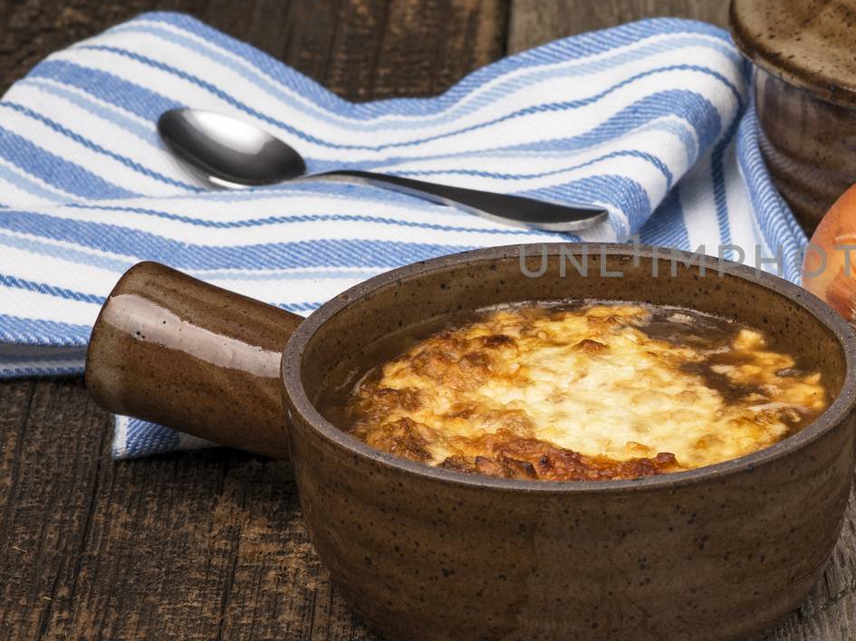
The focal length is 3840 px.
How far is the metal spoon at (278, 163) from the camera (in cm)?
109.1
